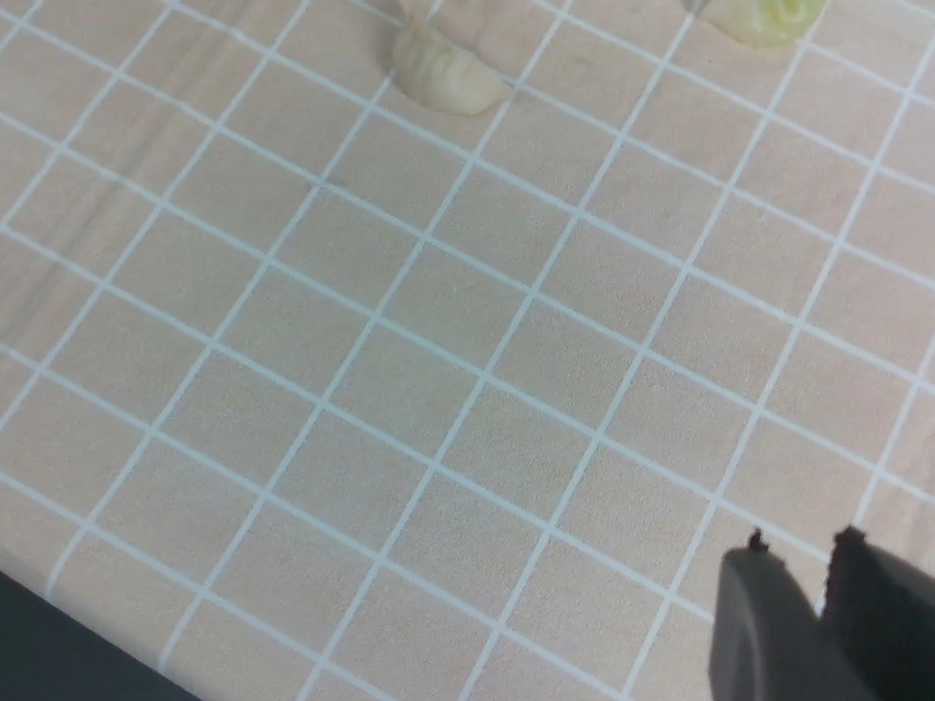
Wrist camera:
Can u tell how long the dumpling @ 446,79 is
Answer in centimeters. Return JSON.
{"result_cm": 5.0}

Before I pick it up, is the dumpling @ 446,79 wider than 4.5 cm? Return JSON.
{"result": false}

Compute the depth of the dumpling @ 446,79 in camera coordinates. Answer in centimeters. Return JSON.
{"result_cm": 38.6}

